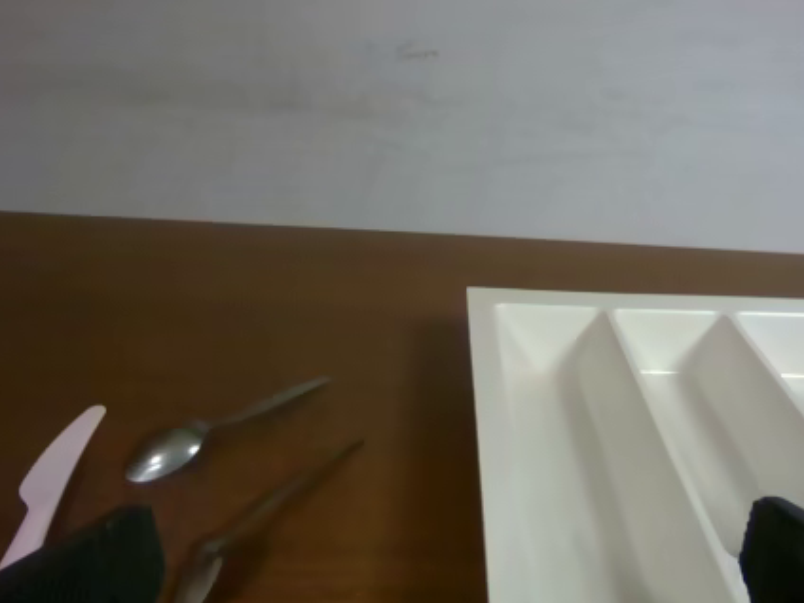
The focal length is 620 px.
Starting from the middle of the photo, should the arm slide left or right to avoid the metal spoon at (171, 448)? Answer: right
Seen from the camera, does reaching the metal spoon at (171, 448) from its right put the hand between the white plastic knife at (44, 484) and the metal spoon at (171, 448)? Answer: no
